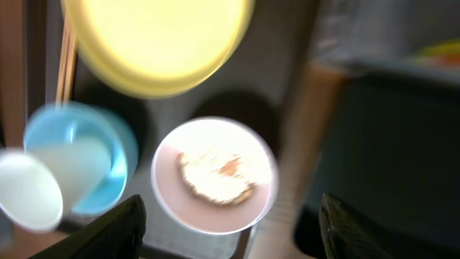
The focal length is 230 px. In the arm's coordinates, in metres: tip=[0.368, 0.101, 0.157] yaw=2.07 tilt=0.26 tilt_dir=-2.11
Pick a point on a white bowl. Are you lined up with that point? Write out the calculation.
White bowl: pixel (208, 130)
Where the gripper would land: (248, 134)
Gap right in the picture ≈ -0.042 m
Gap up in the picture ≈ 0.002 m
Picture right, in the arm's axes = (cos(yaw), sin(yaw)) = (cos(2.07), sin(2.07)) = (-0.479, 0.878)
Picture up, in the arm's axes = (-sin(yaw), cos(yaw)) = (-0.878, -0.479)
Move = gap right · picture right + gap up · picture up = -0.042 · (-0.479, 0.878) + 0.002 · (-0.878, -0.479) = (0.018, -0.038) m
Target = tip + move = (0.368, 0.101) + (0.018, -0.038) = (0.386, 0.063) m
Distance to move = √(0.018² + (-0.038)²) = 0.042 m
Lined up (within 0.02 m)? 0.042 ≥ 0.02, so no
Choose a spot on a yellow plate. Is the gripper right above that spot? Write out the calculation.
Yellow plate: pixel (157, 43)
Where the gripper would land: (248, 134)
Gap right in the picture ≈ -0.097 m
Gap up in the picture ≈ 0.091 m
Picture right, in the arm's axes = (cos(yaw), sin(yaw)) = (cos(2.07), sin(2.07)) = (-0.479, 0.878)
Picture up, in the arm's axes = (-sin(yaw), cos(yaw)) = (-0.878, -0.479)
Move = gap right · picture right + gap up · picture up = -0.097 · (-0.479, 0.878) + 0.091 · (-0.878, -0.479) = (-0.033, -0.129) m
Target = tip + move = (0.368, 0.101) + (-0.033, -0.129) = (0.335, -0.028) m
Distance to move = √((-0.033)² + (-0.129)²) = 0.133 m
Lined up (within 0.02 m)? 0.133 ≥ 0.02, so no
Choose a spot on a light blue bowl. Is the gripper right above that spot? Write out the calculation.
Light blue bowl: pixel (66, 122)
Where the gripper would land: (248, 134)
Gap right in the picture ≈ -0.197 m
Gap up in the picture ≈ 0.008 m
Picture right, in the arm's axes = (cos(yaw), sin(yaw)) = (cos(2.07), sin(2.07)) = (-0.479, 0.878)
Picture up, in the arm's axes = (-sin(yaw), cos(yaw)) = (-0.878, -0.479)
Move = gap right · picture right + gap up · picture up = -0.197 · (-0.479, 0.878) + 0.008 · (-0.878, -0.479) = (0.087, -0.177) m
Target = tip + move = (0.368, 0.101) + (0.087, -0.177) = (0.455, -0.076) m
Distance to move = √(0.087² + (-0.177)²) = 0.197 m
Lined up (within 0.02 m)? 0.197 ≥ 0.02, so no
